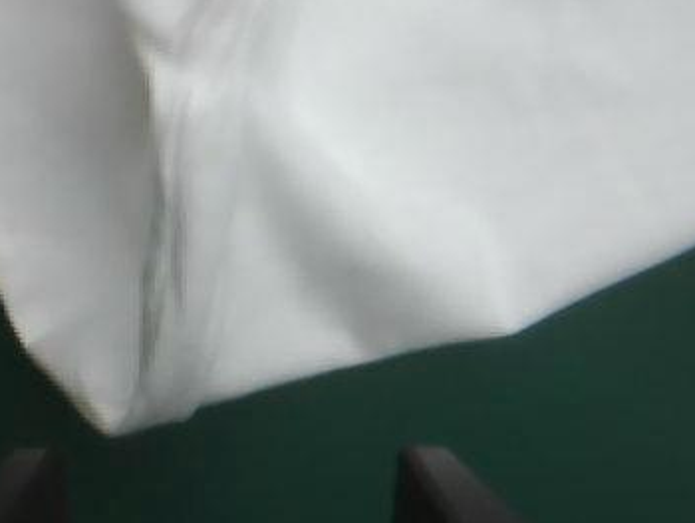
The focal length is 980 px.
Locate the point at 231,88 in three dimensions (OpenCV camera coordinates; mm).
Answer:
(-24, -36, 204)

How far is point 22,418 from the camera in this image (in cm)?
20.2

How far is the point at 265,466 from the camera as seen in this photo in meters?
0.220

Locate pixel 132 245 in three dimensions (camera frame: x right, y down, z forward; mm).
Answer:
(-45, -3, 204)

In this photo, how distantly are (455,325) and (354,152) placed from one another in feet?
0.148

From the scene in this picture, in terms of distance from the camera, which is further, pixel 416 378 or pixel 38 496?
pixel 416 378

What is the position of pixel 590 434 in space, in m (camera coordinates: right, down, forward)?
(0.056, 0.041, 0.241)

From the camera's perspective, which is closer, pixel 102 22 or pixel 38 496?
pixel 38 496

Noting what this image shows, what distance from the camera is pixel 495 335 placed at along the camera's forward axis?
0.226m

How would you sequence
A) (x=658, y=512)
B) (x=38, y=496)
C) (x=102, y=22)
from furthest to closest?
(x=658, y=512), (x=102, y=22), (x=38, y=496)

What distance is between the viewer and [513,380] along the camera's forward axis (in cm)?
23.2

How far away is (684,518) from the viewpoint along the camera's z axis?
0.253 metres

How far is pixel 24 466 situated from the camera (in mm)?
106

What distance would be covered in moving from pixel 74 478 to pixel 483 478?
0.094 m

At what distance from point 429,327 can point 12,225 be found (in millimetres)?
93

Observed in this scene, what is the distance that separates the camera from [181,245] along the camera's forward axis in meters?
0.207

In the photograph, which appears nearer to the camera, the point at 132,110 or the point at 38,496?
the point at 38,496

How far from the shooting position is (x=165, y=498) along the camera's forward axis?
0.704 feet

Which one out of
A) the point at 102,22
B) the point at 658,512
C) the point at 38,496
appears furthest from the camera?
the point at 658,512

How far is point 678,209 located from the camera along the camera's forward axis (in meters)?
0.234

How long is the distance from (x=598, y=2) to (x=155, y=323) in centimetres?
11.7

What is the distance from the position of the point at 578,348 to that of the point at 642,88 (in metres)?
0.060

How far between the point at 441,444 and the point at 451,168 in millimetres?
64
